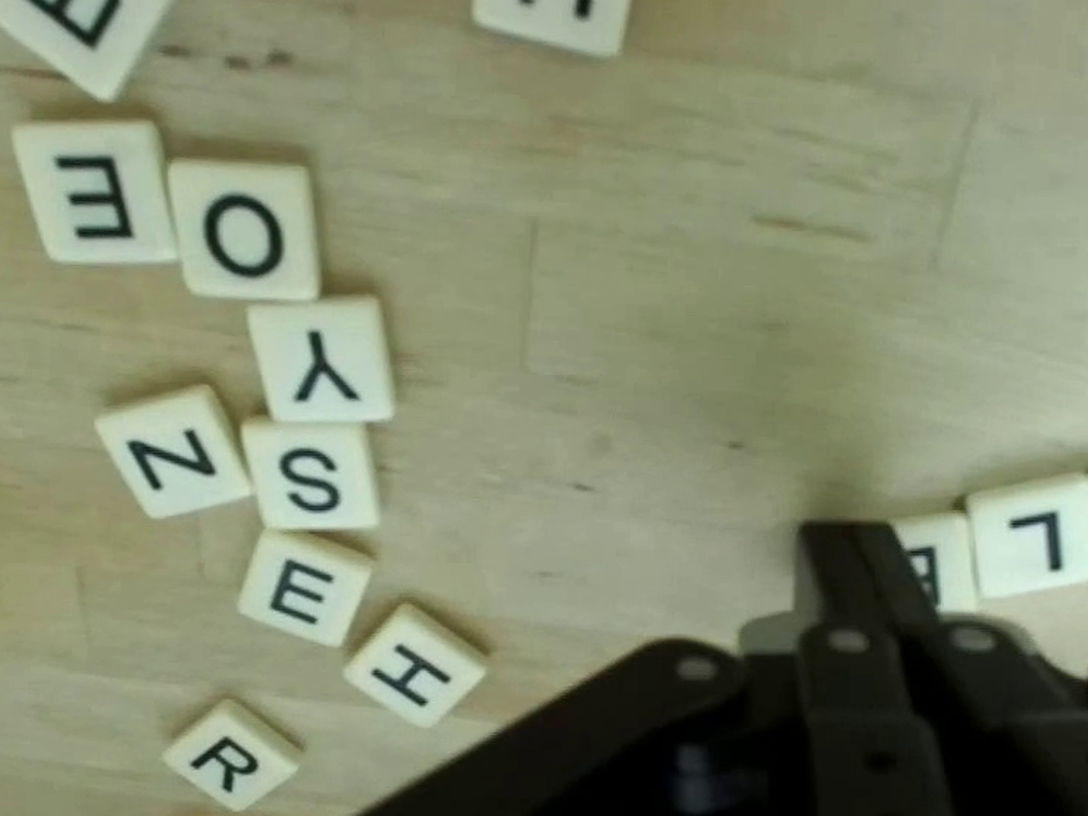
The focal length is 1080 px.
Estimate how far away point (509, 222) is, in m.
0.15
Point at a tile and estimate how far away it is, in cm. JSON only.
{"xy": [163, 434], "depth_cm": 16.3}
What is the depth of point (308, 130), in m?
0.14
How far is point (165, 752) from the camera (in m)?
0.20
